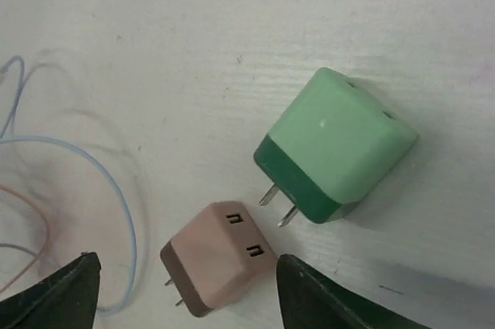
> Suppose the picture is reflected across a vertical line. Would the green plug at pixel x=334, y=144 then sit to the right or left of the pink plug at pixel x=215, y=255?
left
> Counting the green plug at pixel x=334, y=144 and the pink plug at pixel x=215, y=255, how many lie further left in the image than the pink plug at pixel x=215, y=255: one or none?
none
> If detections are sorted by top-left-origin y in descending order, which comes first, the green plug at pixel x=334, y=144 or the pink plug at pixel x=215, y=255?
the pink plug
